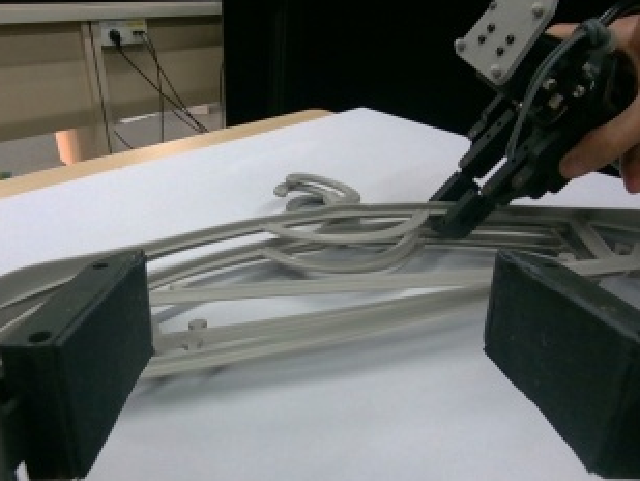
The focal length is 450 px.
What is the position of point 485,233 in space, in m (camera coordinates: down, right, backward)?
(-0.005, 0.122, -0.345)

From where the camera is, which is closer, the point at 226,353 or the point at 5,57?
the point at 226,353

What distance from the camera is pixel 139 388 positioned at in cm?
22.3

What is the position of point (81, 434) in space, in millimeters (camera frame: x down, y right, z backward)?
(30, -37, -67)

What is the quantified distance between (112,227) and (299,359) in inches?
8.05

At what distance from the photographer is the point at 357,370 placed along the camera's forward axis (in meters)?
0.248

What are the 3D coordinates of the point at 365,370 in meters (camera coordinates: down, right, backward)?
(0.071, 0.024, -0.249)

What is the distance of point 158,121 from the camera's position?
1.821 meters

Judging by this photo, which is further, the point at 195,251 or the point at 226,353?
the point at 195,251

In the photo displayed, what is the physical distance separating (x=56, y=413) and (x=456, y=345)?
24.2 cm

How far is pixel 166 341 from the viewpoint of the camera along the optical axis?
23.2 cm

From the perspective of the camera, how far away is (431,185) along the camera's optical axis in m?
0.472

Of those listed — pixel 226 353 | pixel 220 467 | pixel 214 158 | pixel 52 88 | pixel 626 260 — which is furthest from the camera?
pixel 52 88

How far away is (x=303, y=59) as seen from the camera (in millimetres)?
1479

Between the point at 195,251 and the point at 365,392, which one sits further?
the point at 195,251

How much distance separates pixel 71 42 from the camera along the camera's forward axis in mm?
1400

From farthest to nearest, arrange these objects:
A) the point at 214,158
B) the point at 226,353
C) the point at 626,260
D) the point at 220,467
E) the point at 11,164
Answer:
the point at 11,164 → the point at 214,158 → the point at 626,260 → the point at 226,353 → the point at 220,467

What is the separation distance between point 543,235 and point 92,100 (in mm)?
1612

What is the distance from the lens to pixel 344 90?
137.5 cm

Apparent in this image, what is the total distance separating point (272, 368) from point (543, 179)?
197mm

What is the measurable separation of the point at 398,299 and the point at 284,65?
53.48 inches

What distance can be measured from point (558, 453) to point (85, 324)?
0.224 meters

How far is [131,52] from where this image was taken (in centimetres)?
155.5
